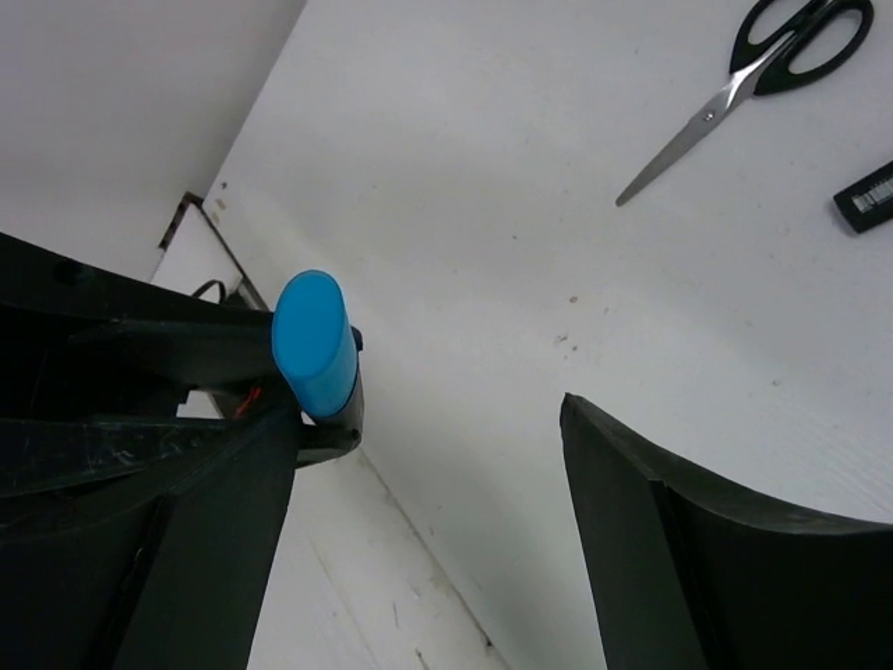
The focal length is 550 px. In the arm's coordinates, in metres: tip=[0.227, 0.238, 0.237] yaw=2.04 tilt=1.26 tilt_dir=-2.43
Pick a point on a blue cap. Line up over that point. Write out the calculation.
Blue cap: pixel (314, 342)
Going straight down, the gripper lands at: (429, 410)
Gap right in the image ≈ 0.003 m
Gap up in the image ≈ 0.008 m
Image right, in the arm's axes = (cos(yaw), sin(yaw)) = (cos(2.04), sin(2.04)) = (-0.452, 0.892)
Image up, in the arm's axes = (-sin(yaw), cos(yaw)) = (-0.892, -0.452)
Move = gap right * image right + gap up * image up = 0.003 * (-0.452, 0.892) + 0.008 * (-0.892, -0.452) = (-0.008, -0.001) m
Goal = tip + move = (0.227, 0.238) + (-0.008, -0.001) = (0.219, 0.237) m
Distance to move = sqrt((-0.008)^2 + (-0.001)^2) = 0.008 m
Lined up already (within 0.02 m)? 0.008 < 0.02, so yes
